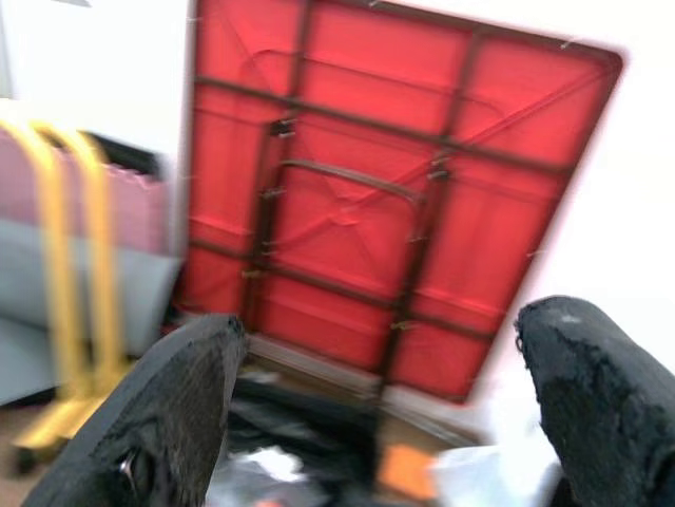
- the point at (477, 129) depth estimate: 83.2 cm
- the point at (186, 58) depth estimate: 93.4 cm
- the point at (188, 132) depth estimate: 98.9 cm
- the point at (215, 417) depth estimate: 8.7 cm
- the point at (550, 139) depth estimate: 81.3 cm
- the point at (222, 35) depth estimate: 89.3 cm
